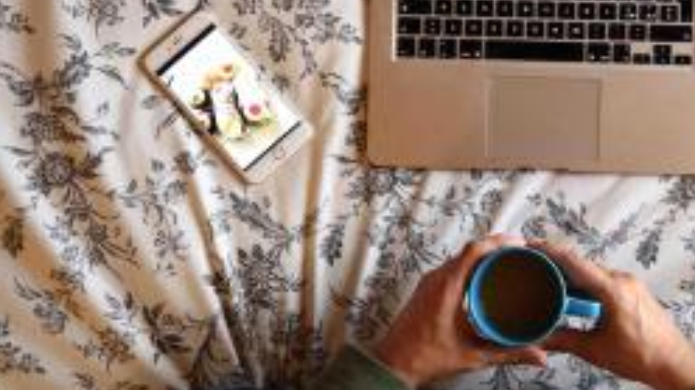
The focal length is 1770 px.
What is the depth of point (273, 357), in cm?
163.2
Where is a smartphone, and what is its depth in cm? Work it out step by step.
Pixel: (225, 96)
Opposite edges: (166, 35), (284, 158)
Apparent span = sqrt((284 - 166)^2 + (158 - 35)^2) = 170 px
Real span: about 15.5 cm
Depth = focal length * real span / apparent span = 1770 * 15.5 / 170 = 161.4 cm
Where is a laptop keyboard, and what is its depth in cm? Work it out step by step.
Pixel: (545, 4)
Opposite edges: (396, 1), (693, 9)
Apparent span = sqrt((693 - 396)^2 + (9 - 1)^2) = 297 px
Real span: about 27.2 cm
Depth = focal length * real span / apparent span = 1770 * 27.2 / 297 = 162.1 cm
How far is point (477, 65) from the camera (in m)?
1.621
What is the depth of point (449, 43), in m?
1.627
